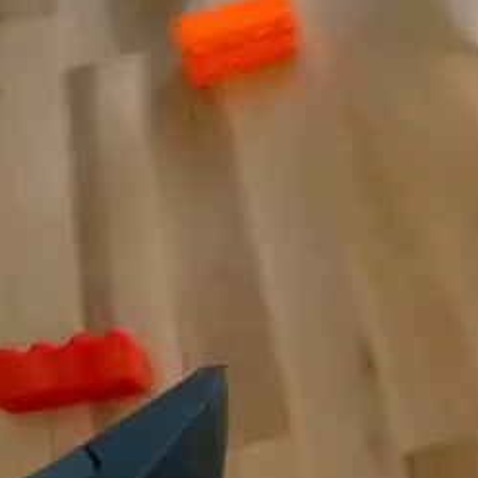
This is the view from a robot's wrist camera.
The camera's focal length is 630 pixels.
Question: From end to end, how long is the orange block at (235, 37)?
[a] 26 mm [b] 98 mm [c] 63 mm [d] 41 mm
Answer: c

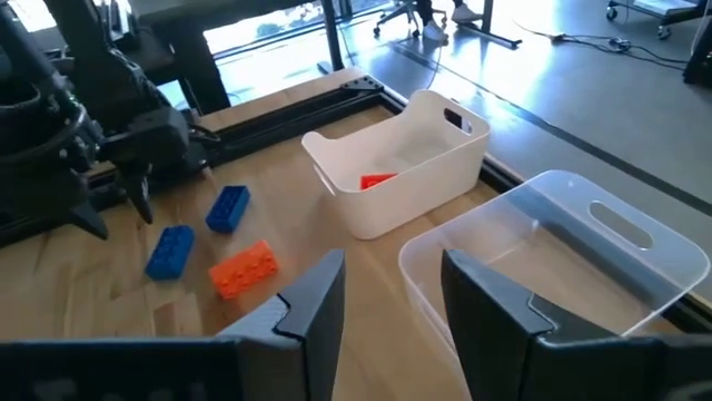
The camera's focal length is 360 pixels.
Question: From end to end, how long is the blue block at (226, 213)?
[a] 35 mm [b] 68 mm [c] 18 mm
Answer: b

